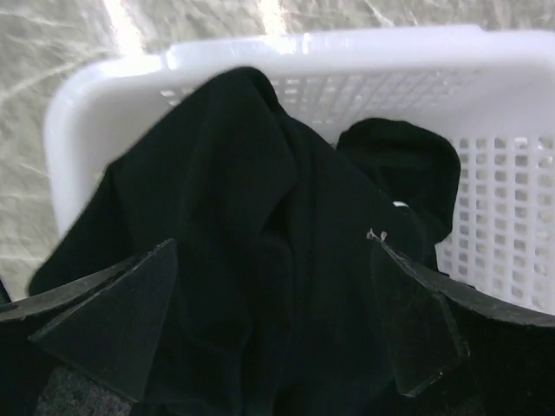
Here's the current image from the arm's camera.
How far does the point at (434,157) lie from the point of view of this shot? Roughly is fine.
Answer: It's roughly 0.24 metres from the lens.
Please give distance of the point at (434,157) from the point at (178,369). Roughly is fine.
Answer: 0.21 metres or so.
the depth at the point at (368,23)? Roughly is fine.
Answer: Somewhere near 0.25 metres.
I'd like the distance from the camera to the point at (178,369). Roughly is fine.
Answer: Somewhere near 0.17 metres.
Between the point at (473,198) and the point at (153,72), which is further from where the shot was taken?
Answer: I think the point at (473,198).
